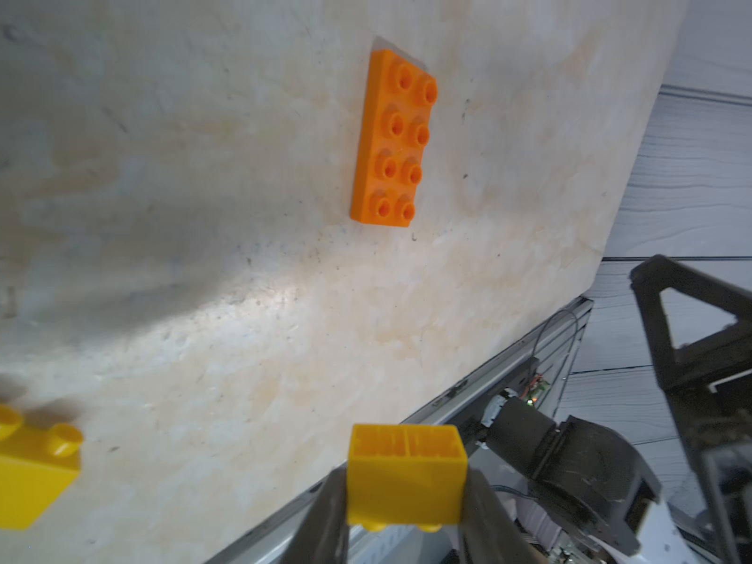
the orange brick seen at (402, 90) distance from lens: 12.6 cm
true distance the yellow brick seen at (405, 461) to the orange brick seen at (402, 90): 12.5 cm
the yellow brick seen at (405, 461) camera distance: 8.0 cm
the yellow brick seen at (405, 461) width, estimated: 3.1 cm
